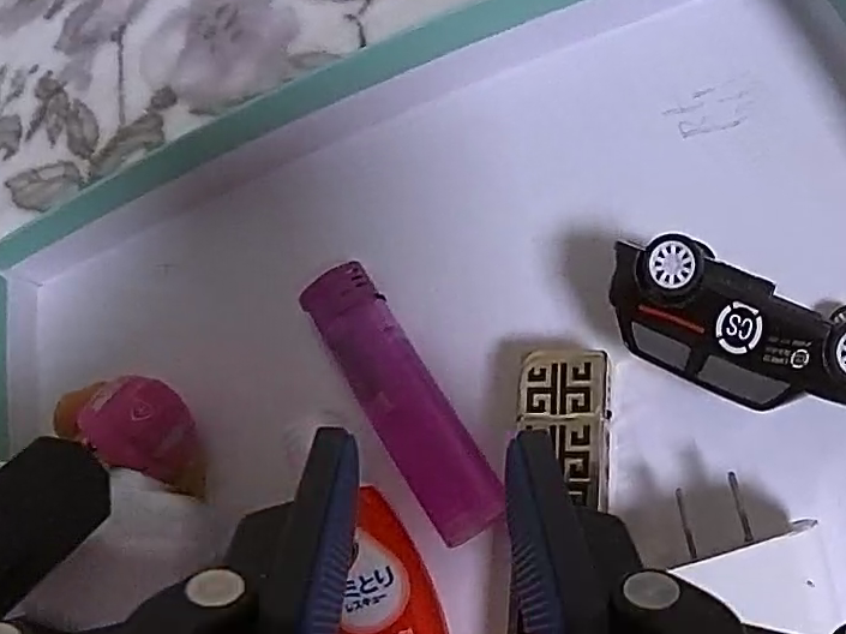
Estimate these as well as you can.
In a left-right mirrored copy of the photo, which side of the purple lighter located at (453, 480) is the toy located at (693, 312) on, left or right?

Left.

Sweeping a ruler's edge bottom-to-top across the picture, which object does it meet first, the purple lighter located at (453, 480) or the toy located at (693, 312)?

The purple lighter.

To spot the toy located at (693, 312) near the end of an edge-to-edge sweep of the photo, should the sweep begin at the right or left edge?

Left.

